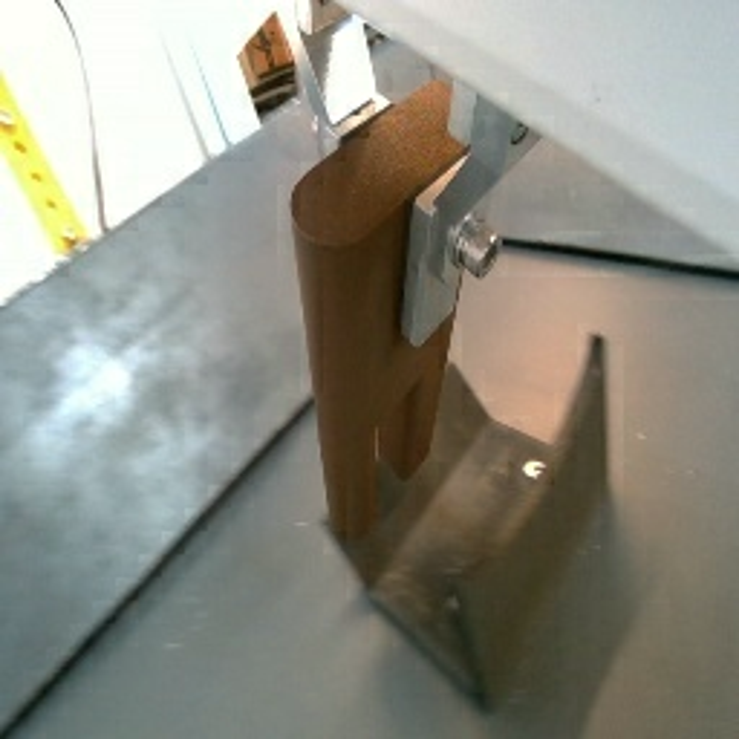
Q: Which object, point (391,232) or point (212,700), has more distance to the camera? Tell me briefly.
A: Probably point (212,700).
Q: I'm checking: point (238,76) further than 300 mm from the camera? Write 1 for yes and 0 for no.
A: 1
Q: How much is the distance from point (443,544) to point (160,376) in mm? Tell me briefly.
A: Just about 245 mm.
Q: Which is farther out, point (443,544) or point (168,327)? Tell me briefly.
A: Point (168,327) is further away.
